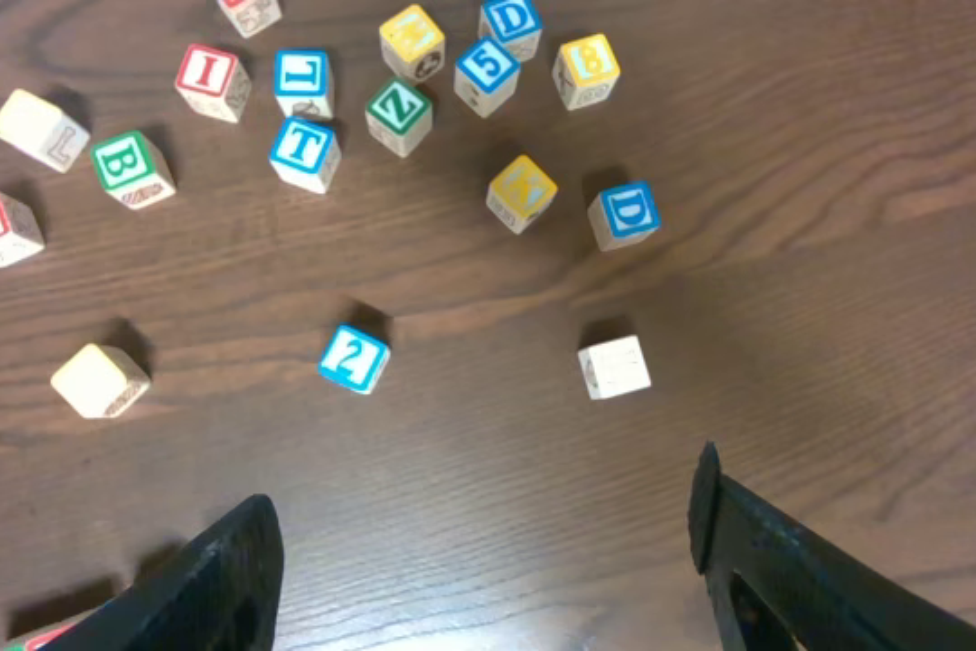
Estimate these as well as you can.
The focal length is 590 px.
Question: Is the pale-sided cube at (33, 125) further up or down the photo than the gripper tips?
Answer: up

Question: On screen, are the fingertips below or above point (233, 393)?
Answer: below

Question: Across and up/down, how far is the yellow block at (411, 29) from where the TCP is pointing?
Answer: 1.6in to the left and 3.4in up

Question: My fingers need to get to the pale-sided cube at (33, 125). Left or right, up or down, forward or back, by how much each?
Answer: 10.0in to the left, 1.4in up and 10.8in forward

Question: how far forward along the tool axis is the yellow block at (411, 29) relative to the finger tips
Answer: 12.9in

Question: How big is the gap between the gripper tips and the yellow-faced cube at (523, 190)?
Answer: 10.9in

